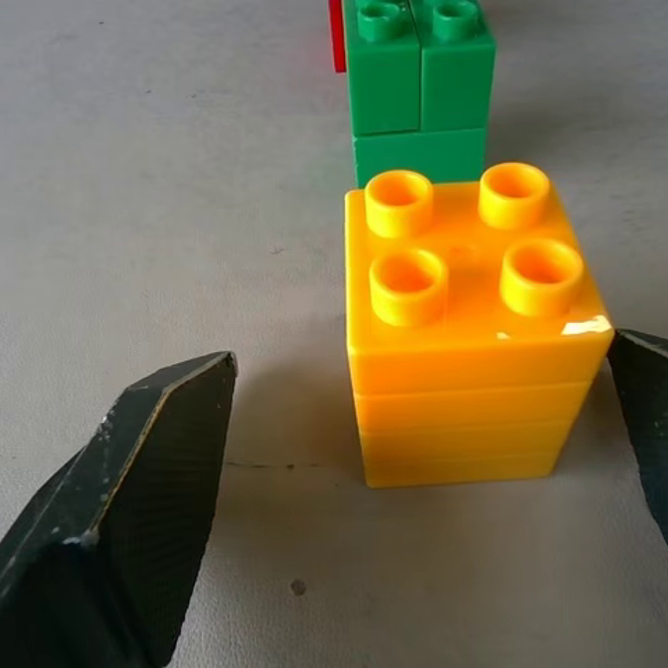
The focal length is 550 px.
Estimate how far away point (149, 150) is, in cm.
15.5
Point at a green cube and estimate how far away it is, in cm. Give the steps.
Pixel: (379, 27)
Edge pixels: (346, 68), (419, 63)
Apparent span = √((419 - 346)² + (68 - 63)²) = 73 px
Actual span ≈ 1.5 cm
Depth = focal length · actual span / apparent span = 550 · 1.5 / 73 = 11.3 cm
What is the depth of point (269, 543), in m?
0.087
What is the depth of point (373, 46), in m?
0.108
